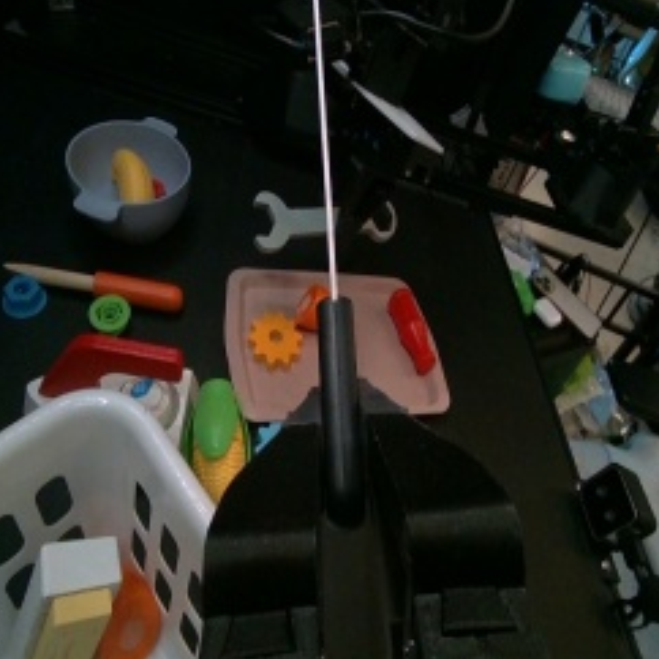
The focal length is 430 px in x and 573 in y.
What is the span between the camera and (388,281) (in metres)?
0.502

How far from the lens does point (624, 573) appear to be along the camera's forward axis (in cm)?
39.0

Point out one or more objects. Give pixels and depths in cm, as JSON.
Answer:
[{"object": "grey bowl", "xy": [126, 181], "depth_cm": 40.1}, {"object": "pale block", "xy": [77, 578], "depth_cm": 19.8}]

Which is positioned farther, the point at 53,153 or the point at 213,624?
the point at 53,153

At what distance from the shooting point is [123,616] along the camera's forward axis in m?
0.236

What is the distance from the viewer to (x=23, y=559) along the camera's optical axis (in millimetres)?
214

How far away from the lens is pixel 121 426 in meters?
0.211

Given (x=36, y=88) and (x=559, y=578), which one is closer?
(x=559, y=578)

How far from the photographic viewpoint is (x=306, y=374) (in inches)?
15.53

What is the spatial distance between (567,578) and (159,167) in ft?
1.624

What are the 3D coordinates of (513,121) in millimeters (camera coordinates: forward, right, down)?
(900, 388, -330)

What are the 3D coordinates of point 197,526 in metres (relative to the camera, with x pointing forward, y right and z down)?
(0.196, -0.061, 0.069)

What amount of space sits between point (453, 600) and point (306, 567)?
0.025m

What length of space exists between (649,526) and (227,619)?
42.9 centimetres

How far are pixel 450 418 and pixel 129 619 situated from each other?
311 mm

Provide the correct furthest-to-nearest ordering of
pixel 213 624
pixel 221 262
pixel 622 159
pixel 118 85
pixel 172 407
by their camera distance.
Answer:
pixel 622 159
pixel 118 85
pixel 221 262
pixel 172 407
pixel 213 624

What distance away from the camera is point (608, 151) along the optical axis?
77.6 centimetres

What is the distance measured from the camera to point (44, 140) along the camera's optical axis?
0.462 metres
